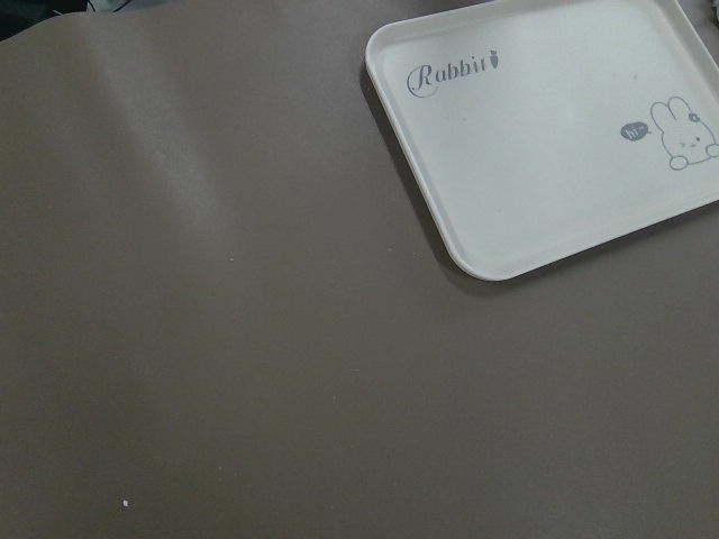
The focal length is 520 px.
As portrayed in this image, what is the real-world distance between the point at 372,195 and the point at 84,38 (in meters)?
0.238

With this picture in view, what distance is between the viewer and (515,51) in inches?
17.20

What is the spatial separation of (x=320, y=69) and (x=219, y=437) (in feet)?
0.907

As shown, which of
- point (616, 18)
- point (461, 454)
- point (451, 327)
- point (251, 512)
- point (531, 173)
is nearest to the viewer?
point (251, 512)

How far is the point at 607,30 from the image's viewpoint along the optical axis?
46.1cm

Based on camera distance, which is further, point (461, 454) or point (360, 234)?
point (360, 234)

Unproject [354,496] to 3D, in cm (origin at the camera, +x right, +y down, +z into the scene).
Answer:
(-0.3, 13.8, 32.2)

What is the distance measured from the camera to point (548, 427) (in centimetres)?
35.4

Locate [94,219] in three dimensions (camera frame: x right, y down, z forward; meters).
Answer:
(-0.174, -0.035, 0.343)

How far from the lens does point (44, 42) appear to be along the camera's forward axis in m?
0.371

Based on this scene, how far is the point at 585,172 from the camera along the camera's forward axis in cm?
41.5

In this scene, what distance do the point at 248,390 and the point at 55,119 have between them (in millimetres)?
228

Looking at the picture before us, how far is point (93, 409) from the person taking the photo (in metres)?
0.312

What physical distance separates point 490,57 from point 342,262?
0.717 feet

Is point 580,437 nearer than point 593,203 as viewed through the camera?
Yes

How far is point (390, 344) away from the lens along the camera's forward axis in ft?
1.155

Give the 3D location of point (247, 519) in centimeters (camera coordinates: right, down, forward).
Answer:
(-6.6, 14.6, 30.9)

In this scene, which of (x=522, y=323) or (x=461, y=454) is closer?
(x=461, y=454)

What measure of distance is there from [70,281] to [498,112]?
0.334 meters

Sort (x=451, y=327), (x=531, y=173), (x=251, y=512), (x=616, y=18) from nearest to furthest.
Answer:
(x=251, y=512) → (x=451, y=327) → (x=531, y=173) → (x=616, y=18)

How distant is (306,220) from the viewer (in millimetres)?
367

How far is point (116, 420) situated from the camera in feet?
1.024

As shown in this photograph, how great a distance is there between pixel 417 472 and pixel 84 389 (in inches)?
8.29
